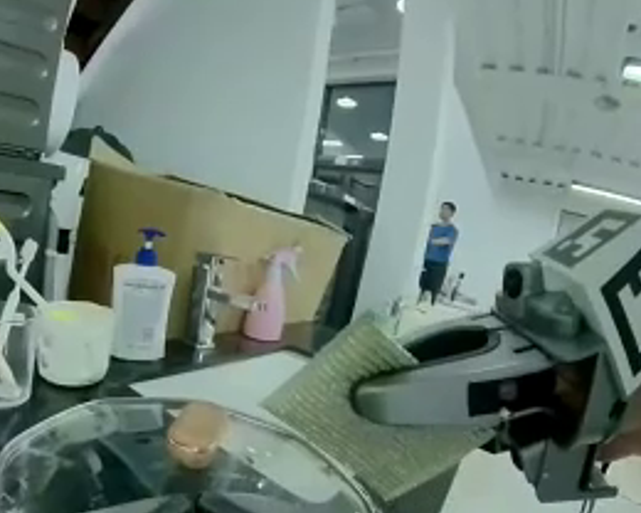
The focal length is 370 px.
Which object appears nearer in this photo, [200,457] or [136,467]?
[200,457]

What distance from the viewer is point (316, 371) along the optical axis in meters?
0.216

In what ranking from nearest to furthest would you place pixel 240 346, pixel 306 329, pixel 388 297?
pixel 240 346 < pixel 306 329 < pixel 388 297

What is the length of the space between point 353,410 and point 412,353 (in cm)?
5.9

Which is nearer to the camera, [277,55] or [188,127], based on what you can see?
[277,55]

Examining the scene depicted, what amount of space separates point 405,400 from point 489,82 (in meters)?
4.080

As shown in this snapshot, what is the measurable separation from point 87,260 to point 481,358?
3.248ft

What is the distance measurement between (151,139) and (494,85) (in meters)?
3.293

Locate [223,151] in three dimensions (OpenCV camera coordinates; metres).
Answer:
(-0.365, -0.425, 1.449)

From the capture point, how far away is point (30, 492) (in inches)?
6.93

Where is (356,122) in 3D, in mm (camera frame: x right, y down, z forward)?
(567, -1932, 5590)

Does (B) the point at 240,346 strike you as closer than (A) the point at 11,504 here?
No

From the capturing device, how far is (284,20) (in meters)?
1.355

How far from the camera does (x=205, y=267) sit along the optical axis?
62.6 cm

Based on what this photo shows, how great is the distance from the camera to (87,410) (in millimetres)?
304

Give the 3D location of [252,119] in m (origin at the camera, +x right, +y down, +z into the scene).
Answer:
(-0.233, -0.523, 1.397)

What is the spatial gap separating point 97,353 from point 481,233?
615.3cm

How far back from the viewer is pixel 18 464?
19.3cm

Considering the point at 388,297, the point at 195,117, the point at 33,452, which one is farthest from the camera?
the point at 388,297

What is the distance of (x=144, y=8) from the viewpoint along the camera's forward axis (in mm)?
1752

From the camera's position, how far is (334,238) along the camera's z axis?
106.0 cm

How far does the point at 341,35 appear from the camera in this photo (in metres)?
5.085

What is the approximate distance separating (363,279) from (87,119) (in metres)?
1.876
